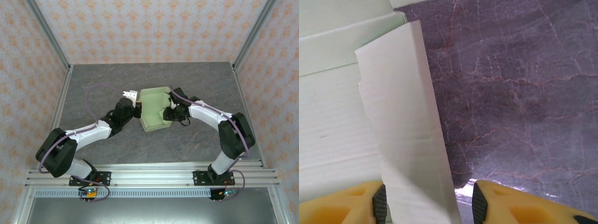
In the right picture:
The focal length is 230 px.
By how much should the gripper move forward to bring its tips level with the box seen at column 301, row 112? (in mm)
around 66 mm
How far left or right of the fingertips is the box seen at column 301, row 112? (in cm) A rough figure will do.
left by 8 cm
